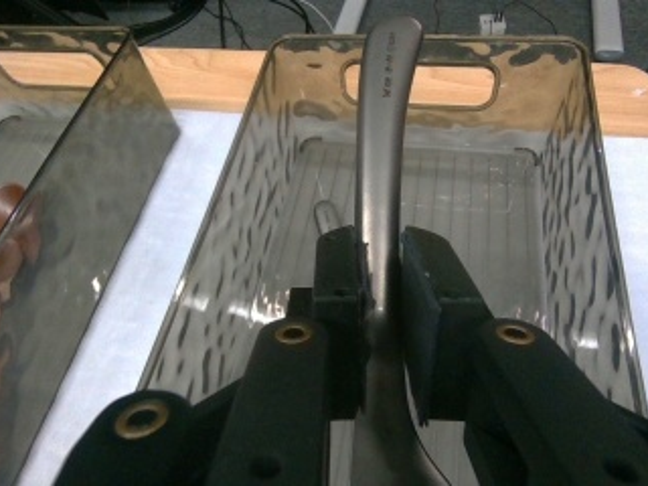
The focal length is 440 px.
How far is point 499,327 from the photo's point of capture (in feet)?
0.232

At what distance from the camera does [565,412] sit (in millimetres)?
53

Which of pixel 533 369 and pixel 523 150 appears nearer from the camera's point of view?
pixel 533 369

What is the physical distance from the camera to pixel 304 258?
24.8 centimetres

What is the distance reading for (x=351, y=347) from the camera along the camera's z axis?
0.077 metres

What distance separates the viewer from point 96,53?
0.271m

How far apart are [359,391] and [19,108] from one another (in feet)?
1.201

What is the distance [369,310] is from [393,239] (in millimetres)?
17

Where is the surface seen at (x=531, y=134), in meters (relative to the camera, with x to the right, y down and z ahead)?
(0.123, -0.064, 0.256)

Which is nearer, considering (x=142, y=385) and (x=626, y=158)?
(x=142, y=385)

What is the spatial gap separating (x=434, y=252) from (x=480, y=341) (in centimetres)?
2.5

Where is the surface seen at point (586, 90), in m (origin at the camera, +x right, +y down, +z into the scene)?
(0.117, -0.068, 0.191)

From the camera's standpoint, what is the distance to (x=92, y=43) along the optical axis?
0.868ft

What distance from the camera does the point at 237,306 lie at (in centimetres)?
21.4

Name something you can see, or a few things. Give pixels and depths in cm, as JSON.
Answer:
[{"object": "grey metal utensil", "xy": [383, 122], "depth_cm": 10.8}]

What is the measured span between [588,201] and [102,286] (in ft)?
0.815

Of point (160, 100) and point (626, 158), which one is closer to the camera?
point (626, 158)

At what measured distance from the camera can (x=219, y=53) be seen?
1.274 ft
